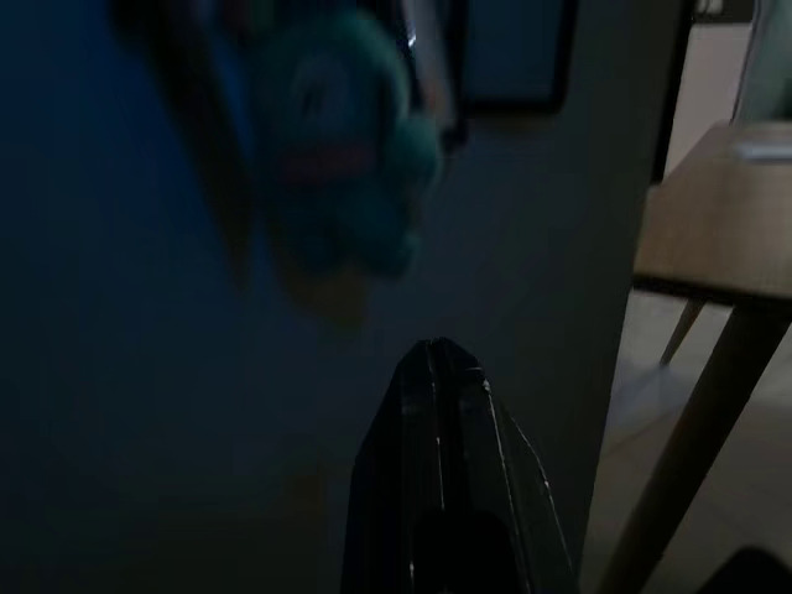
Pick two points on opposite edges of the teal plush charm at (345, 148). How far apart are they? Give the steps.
Real size ≈ 6.7 cm
Endpoints: (258, 168), (435, 129)
Size in the image = sqrt((435 - 258)^2 + (168 - 129)^2) = 181 px
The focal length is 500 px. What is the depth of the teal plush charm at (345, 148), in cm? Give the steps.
Distance = focal length * real size / size in the image = 500 * 6.7 / 181 = 18.5 cm
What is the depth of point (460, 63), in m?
0.247
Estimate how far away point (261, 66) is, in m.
0.172
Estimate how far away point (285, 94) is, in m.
0.172
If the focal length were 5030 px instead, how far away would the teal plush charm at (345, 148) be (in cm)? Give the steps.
Distance = focal length * real size / size in the image = 5030 * 6.7 / 181 = 186.2 cm
